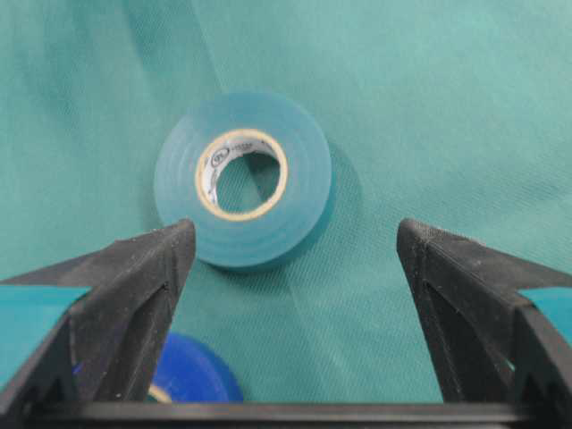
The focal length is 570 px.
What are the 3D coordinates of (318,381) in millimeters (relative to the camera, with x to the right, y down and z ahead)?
(16, 64, 213)

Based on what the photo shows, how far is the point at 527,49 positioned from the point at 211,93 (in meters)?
0.132

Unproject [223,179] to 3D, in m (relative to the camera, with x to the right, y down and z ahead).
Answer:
(-0.021, -0.012, 0.240)

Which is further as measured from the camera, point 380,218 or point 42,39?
point 42,39

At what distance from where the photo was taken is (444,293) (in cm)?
11.7

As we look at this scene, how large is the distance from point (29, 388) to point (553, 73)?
0.732 feet

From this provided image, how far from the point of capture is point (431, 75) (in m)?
0.236

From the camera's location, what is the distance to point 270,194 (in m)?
0.235

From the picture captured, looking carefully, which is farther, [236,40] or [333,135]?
[236,40]

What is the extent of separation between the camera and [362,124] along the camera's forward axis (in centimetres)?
23.7

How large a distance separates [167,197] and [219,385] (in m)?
0.073

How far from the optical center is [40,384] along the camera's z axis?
0.071 metres

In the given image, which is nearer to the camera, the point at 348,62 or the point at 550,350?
the point at 550,350

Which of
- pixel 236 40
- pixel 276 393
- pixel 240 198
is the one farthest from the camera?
pixel 236 40

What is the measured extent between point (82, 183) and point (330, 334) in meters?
0.127

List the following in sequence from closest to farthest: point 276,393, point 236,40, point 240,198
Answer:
point 276,393 → point 240,198 → point 236,40

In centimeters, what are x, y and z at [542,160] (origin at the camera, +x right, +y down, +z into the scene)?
(10.1, -1.8, 21.8)

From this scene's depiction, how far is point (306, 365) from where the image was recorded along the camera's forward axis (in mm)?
216

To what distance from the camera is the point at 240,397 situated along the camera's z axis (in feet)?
0.701

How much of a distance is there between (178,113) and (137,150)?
24 mm

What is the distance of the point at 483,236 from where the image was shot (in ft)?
0.708

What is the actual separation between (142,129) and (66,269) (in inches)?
6.47

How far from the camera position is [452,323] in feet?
0.409
